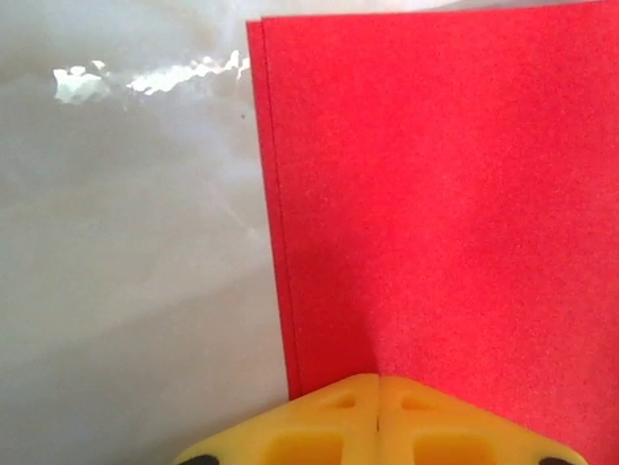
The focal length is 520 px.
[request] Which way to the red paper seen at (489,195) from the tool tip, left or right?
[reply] Right
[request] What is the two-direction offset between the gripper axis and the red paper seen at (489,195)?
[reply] Right: 19 millimetres / up: 35 millimetres
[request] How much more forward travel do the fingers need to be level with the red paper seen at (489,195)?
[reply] 13 millimetres
